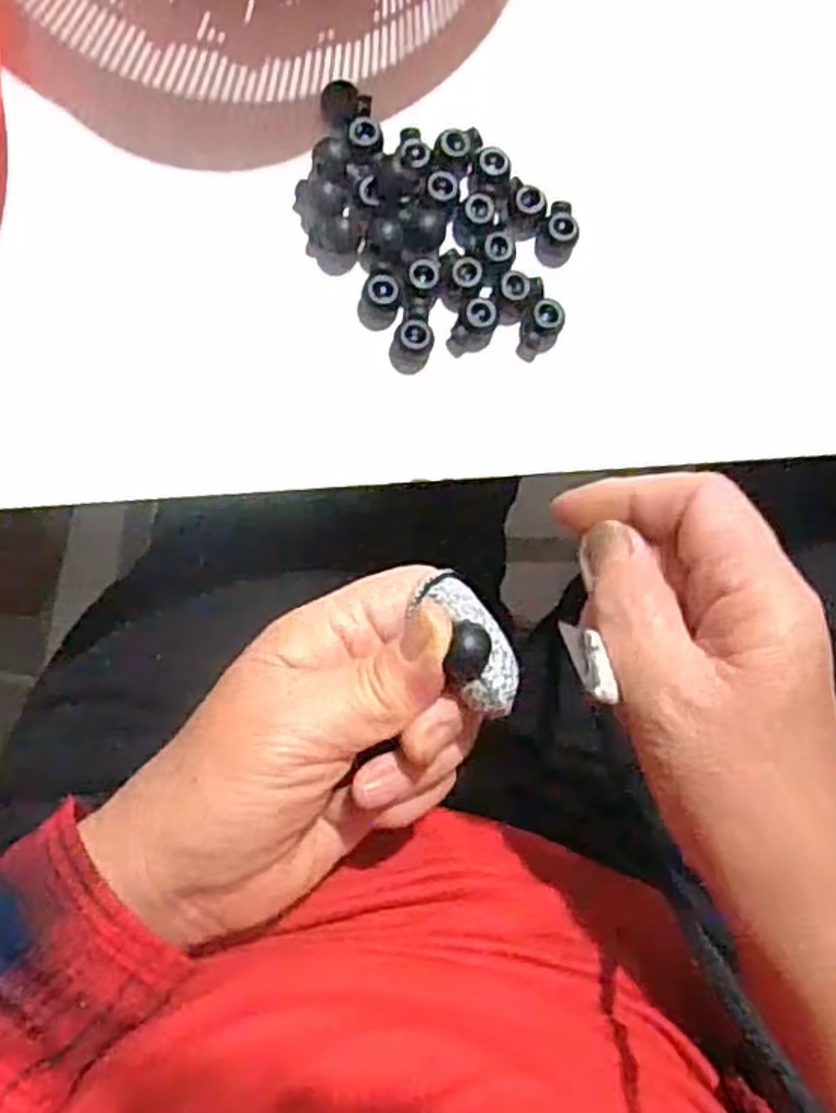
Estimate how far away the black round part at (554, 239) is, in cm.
34.1
